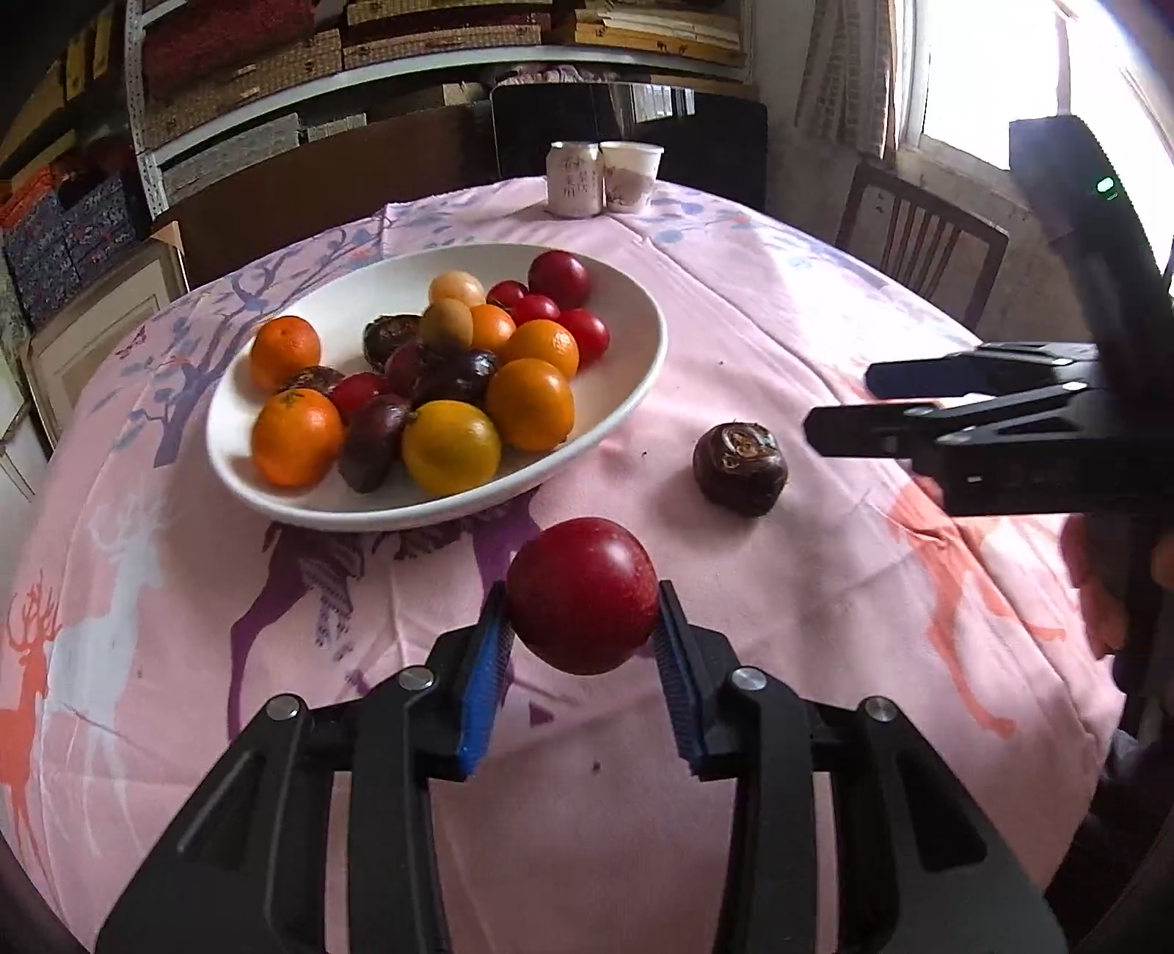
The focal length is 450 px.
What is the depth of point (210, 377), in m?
0.265
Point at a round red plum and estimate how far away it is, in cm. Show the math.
Location: (583, 595)
Opposite edges: (536, 535), (632, 657)
Apparent size = sqrt((632 - 536)^2 + (657 - 535)^2) = 155 px
Physical size ≈ 3.9 cm
Distance from the camera = focal length * physical size / apparent size = 450 * 3.9 / 155 = 11.3 cm
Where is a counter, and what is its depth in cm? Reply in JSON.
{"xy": [807, 307], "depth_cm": 30.4}
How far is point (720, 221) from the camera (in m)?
0.430
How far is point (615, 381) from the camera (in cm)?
21.6
